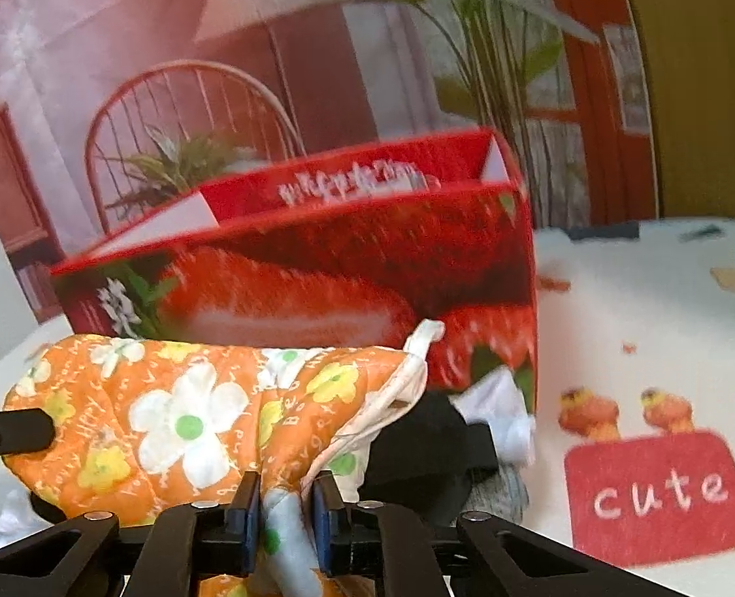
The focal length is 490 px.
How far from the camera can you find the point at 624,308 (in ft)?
1.14

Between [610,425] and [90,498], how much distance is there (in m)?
0.25

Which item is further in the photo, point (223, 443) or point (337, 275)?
point (337, 275)

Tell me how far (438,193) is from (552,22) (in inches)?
20.41

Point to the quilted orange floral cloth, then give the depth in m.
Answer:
(193, 421), 0.163 m

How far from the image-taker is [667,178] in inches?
23.28

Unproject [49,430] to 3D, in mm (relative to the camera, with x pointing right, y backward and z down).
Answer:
(-124, -158, 49)

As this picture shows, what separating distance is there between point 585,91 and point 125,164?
0.73 meters

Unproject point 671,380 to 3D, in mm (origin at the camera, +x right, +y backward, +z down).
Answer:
(191, -258, 42)

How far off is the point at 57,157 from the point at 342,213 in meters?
0.81

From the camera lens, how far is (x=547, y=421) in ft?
0.84

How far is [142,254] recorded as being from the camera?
267 mm

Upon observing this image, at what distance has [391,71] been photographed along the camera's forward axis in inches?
24.76

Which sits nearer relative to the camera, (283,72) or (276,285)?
(276,285)

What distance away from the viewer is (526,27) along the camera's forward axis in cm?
56.0

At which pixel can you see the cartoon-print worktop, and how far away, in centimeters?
(702, 330), 29.7 centimeters

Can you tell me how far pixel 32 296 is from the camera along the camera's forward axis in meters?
0.93

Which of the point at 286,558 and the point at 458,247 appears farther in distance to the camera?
the point at 458,247

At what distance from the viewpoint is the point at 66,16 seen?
0.64 metres
